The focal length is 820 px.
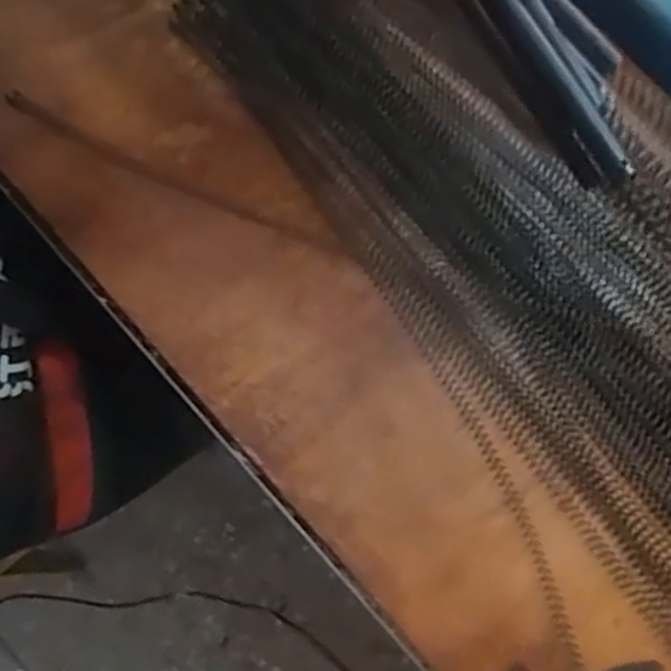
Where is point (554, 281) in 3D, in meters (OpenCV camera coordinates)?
(0.120, -0.029, 0.446)

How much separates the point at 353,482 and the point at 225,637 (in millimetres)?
703

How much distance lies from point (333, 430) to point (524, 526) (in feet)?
0.37

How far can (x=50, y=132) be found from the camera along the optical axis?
466 mm

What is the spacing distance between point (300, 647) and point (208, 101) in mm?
783

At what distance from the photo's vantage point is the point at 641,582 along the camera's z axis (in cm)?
42.3

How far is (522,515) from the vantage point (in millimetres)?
432

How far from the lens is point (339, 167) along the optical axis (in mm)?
464

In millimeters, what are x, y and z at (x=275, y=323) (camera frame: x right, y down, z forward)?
(-32, -7, 444)

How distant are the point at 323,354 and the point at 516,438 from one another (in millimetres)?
113

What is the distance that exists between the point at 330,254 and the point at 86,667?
0.77m

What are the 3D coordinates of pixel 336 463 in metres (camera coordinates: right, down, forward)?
(0.000, 0.068, 0.433)

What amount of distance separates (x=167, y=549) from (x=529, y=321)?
78.5 cm

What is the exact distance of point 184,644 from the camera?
3.388 feet

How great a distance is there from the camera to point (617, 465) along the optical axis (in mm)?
431

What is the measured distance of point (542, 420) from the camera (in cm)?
43.8

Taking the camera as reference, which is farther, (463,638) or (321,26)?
(321,26)

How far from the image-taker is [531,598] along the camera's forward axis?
0.42 meters

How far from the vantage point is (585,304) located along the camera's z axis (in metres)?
0.44

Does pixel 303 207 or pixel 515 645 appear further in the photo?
pixel 303 207
